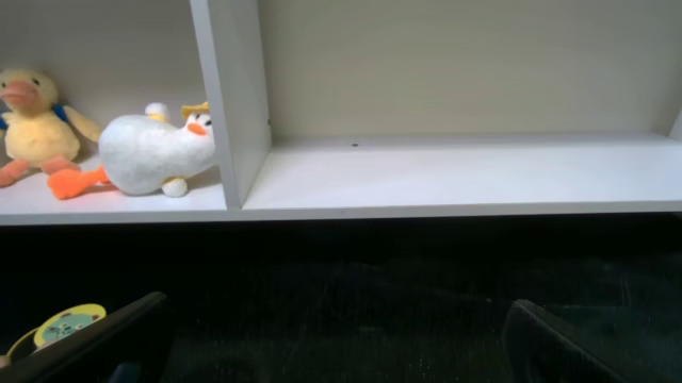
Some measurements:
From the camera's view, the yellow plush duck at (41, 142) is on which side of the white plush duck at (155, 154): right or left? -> Left
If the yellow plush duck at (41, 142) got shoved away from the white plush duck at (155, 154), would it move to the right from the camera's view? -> No
